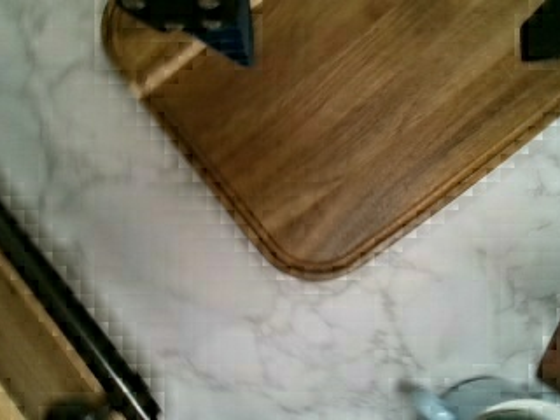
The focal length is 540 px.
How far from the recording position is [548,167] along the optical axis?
0.444 metres

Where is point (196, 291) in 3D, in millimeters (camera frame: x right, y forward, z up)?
(-70, 452, -68)

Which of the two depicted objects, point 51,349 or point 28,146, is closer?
point 51,349

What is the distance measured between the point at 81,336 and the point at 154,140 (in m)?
0.174

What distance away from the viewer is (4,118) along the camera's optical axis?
46.9 centimetres

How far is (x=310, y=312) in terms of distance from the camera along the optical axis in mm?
447

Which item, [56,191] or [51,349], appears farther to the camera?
[56,191]

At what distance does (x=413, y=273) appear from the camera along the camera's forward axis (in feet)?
1.461

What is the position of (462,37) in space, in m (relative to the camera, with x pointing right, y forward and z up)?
(0.147, 0.435, 0.139)

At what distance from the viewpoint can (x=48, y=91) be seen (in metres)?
0.467

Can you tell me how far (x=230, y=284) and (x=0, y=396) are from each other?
0.185 m

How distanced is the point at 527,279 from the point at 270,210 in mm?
216

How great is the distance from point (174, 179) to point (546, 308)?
1.062ft

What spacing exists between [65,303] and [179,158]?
0.152 meters

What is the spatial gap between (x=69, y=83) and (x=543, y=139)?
1.319 feet

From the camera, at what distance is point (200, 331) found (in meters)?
0.451

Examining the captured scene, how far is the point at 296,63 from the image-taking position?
0.442m

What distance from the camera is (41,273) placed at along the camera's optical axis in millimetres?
368

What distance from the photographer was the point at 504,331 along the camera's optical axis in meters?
0.441

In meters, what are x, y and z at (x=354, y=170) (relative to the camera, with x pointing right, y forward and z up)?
(0.060, 0.436, 0.032)
